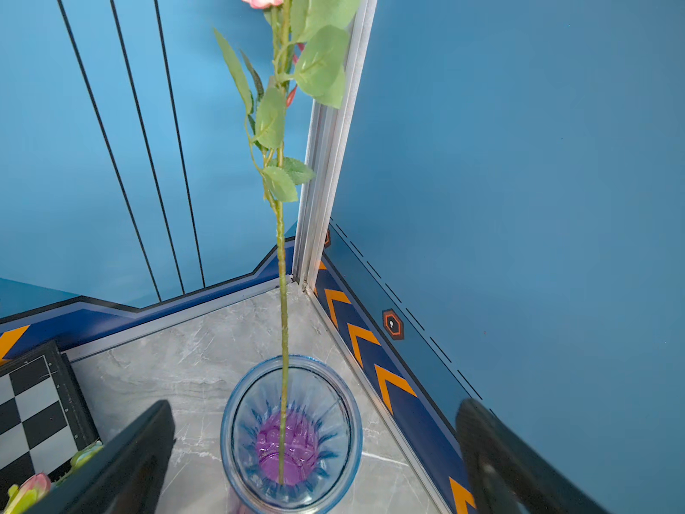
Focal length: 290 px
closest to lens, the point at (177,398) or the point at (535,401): point at (535,401)
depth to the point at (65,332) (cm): 39.2
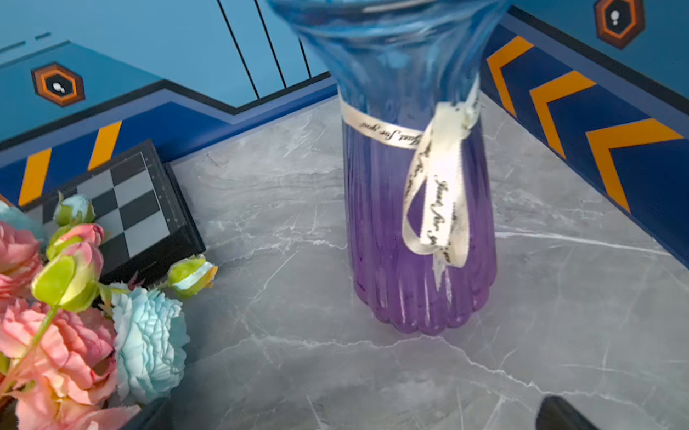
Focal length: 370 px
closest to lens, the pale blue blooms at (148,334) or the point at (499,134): pale blue blooms at (148,334)
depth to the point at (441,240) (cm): 13.2
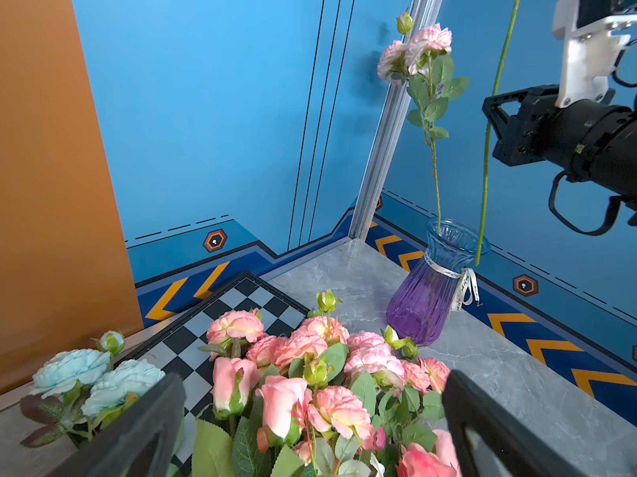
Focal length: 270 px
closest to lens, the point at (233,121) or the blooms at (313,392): blooms at (313,392)
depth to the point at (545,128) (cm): 26.9
